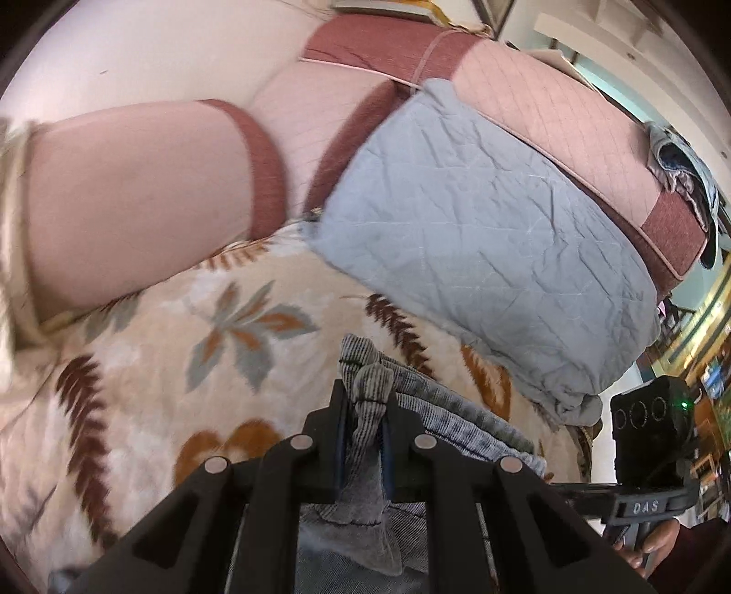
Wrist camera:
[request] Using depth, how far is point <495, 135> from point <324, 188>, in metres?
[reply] 0.314
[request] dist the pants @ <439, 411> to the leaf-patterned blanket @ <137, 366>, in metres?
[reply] 0.261
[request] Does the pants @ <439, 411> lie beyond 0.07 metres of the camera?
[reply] Yep.
